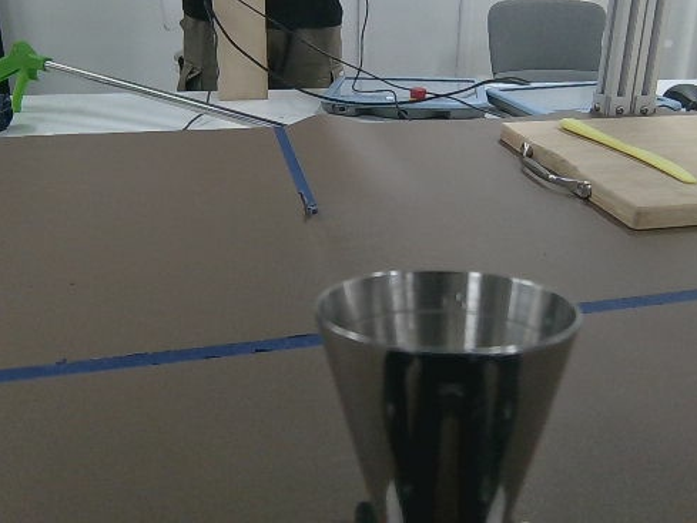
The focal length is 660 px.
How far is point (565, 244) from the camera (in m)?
0.435
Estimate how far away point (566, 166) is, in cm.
54.9
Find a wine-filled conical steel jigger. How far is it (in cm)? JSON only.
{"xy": [448, 359], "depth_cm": 16.1}
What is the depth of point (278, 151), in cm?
61.4
